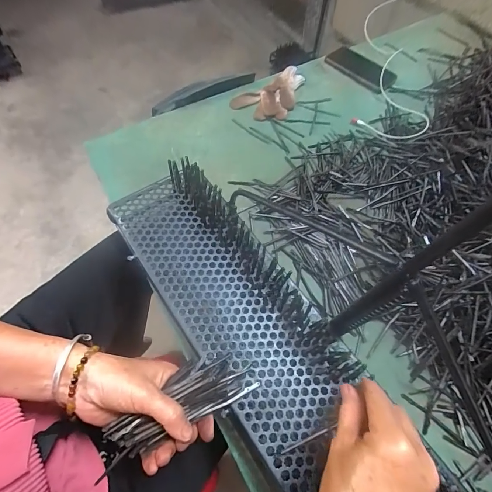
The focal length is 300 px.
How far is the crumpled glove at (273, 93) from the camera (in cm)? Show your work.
Edges: (229, 106), (296, 68)
Real size ≈ 16.7 cm
Size in pixels = sqrt((296 - 229)^2 + (106 - 68)^2) = 77 px
Distance from the camera = focal length * real size / size in pixels = 300 * 16.7 / 77 = 65.1 cm
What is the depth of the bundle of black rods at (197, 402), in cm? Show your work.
Edges: (95, 483), (260, 386)
Real size ≈ 18.4 cm
Size in pixels = sqrt((260 - 95)^2 + (483 - 386)^2) = 191 px
Distance from the camera = focal length * real size / size in pixels = 300 * 18.4 / 191 = 28.9 cm
